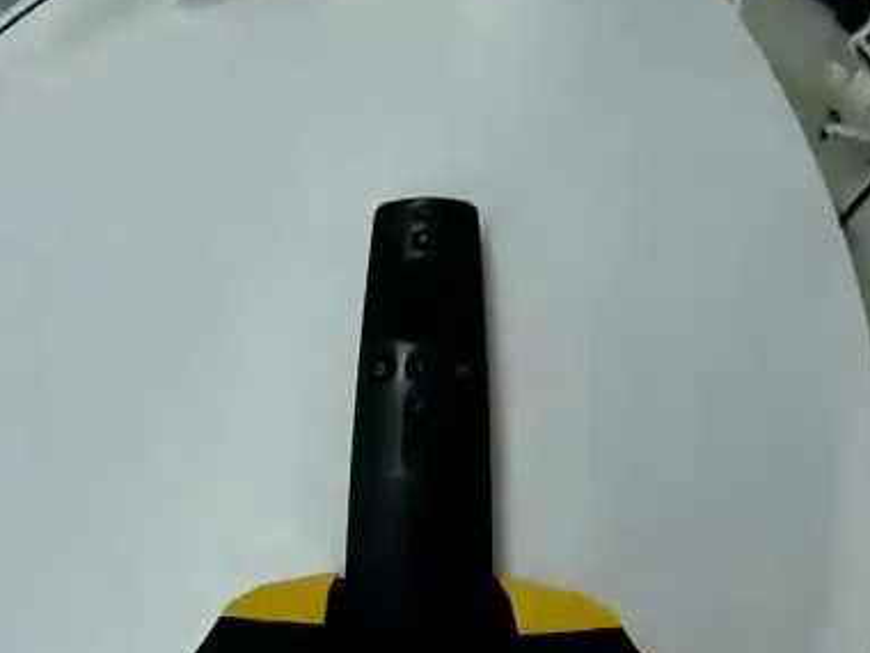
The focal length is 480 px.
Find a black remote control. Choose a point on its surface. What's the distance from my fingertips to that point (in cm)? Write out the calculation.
Where the fingertips would meet: pixel (416, 524), depth ≈ 12.4 cm
Black remote control: pixel (417, 594), depth ≈ 9.9 cm
Forward = object depth - fingertip depth = 9.9 - 12.4 = -2.5 cm
Right of the fingertips ≈ 0.1 cm
Down from the fingertips ≈ 0.8 cm
Distance = √(forward² + right² + down²) = √((-2.5)² + 0.1² + 0.8²) = 2.6 cm
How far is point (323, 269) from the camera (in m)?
0.170
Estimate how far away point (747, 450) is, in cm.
13.6
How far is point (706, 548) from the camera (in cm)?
12.3
